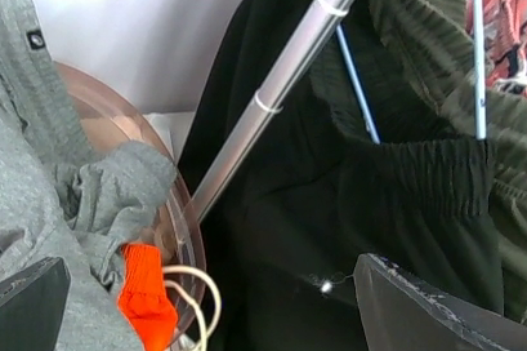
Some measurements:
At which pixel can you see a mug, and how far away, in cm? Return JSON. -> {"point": null, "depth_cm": null}
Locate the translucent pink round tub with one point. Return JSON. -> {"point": [174, 220]}
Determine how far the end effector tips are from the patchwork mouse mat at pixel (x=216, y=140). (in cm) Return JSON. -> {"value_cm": null}
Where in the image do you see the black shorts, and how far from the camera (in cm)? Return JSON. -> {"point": [340, 231], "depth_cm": 33.5}
